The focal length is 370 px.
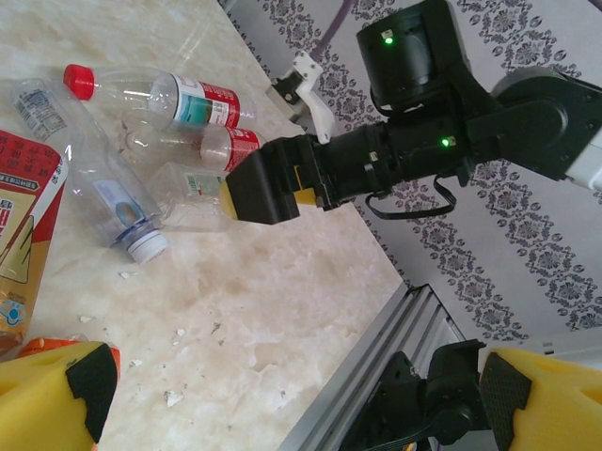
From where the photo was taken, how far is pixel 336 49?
2.268 feet

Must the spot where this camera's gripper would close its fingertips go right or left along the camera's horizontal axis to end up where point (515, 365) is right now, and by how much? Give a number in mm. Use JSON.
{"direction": "right", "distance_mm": 48}

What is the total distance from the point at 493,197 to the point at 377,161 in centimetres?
42.2

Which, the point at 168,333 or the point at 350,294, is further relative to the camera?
the point at 350,294

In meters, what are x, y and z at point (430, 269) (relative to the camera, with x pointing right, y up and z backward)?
(0.262, -0.079, -0.715)

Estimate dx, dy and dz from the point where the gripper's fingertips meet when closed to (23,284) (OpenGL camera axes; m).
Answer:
(-0.170, 0.000, -0.134)

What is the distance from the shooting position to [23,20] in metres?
0.391

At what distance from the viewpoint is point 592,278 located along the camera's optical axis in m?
0.577

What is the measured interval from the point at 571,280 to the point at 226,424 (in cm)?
58.2

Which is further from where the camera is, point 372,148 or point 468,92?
point 372,148

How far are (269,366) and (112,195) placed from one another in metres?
0.230

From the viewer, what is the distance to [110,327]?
304 mm

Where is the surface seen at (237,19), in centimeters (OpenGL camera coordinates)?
(-12.2, 44.5, -78.0)

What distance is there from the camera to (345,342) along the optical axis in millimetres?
488

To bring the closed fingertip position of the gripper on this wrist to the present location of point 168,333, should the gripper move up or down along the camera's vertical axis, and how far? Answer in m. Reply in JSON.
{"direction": "down", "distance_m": 0.061}

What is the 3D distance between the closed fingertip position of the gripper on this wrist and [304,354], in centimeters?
35.5

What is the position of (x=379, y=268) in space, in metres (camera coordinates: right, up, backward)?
(0.145, -0.068, -0.636)

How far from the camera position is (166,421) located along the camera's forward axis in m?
0.298

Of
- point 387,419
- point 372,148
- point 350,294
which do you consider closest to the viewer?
point 372,148

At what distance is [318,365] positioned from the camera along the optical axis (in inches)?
17.18

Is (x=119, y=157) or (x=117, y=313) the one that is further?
(x=119, y=157)

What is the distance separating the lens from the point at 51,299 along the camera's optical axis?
285 mm

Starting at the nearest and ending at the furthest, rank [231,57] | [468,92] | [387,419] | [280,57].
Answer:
1. [468,92]
2. [387,419]
3. [231,57]
4. [280,57]

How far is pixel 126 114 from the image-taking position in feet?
1.388

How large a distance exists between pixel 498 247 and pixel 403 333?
0.230m

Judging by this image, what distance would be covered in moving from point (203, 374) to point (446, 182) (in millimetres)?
519

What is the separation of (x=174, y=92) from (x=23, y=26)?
16.5 cm
